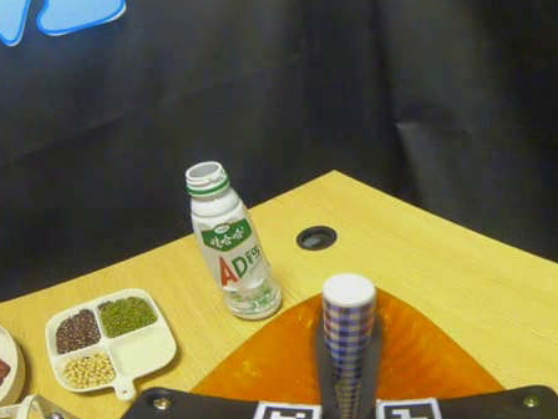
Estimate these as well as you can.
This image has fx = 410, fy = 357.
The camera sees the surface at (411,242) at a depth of 19.9 in.
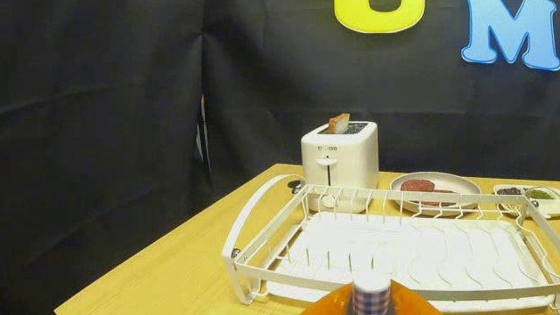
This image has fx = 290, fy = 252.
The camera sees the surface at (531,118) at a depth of 24.8 in.
